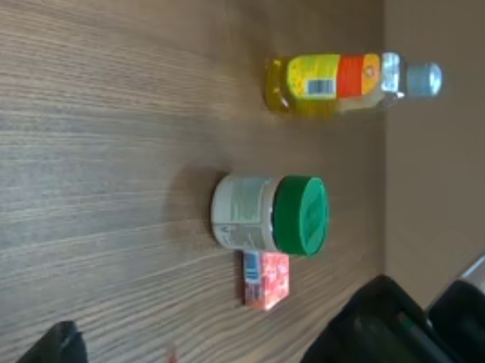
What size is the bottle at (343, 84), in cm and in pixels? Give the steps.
True size ≈ 16.3 cm
Edges: (265, 86), (440, 82)
Size in the image = √((440 − 265)² + (86 − 82)²) = 175 px
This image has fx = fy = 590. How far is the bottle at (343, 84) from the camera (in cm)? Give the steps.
Distance = focal length × true size / size in the image = 590 × 16.3 / 175 = 55.0 cm
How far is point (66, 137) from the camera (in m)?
0.356
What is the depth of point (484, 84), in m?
0.923
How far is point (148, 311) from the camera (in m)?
0.426
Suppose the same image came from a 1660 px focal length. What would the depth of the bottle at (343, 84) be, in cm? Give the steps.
Distance = focal length × true size / size in the image = 1660 × 16.3 / 175 = 154.6 cm
